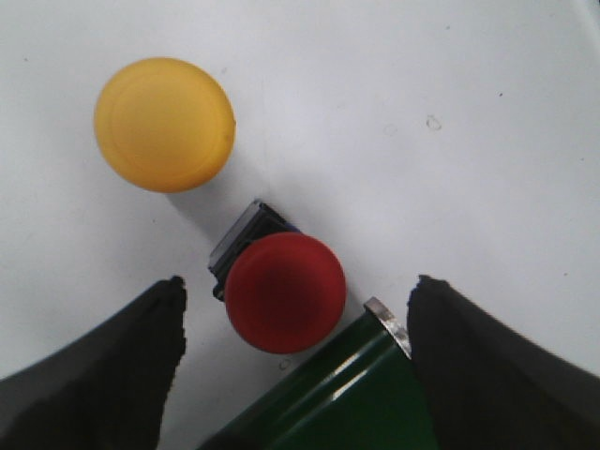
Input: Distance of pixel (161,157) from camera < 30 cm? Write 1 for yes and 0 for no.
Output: 1
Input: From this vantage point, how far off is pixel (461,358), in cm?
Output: About 9.2 cm from the camera.
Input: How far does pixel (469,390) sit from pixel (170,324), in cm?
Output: I get 6.7 cm.
